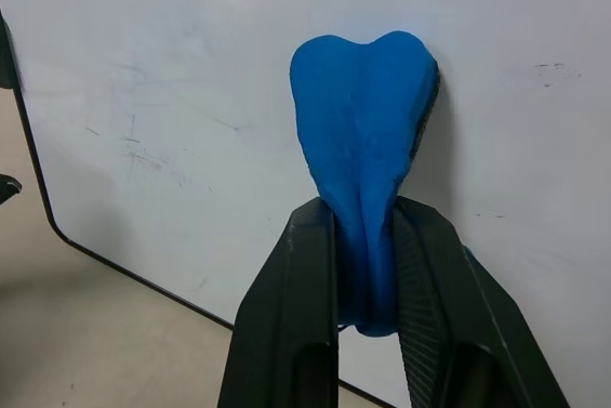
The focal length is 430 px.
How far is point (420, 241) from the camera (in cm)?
7.3
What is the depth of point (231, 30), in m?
0.123
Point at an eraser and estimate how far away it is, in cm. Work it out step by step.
Position in the image: (366, 137)
Edge pixels: (362, 43), (380, 336)
Size in the image = sqrt((380 - 362)^2 + (336 - 43)^2) = 294 px
Actual size: about 6.7 cm
Depth = focal length * actual size / size in the image = 430 * 6.7 / 294 = 9.8 cm
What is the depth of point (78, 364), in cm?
19.0
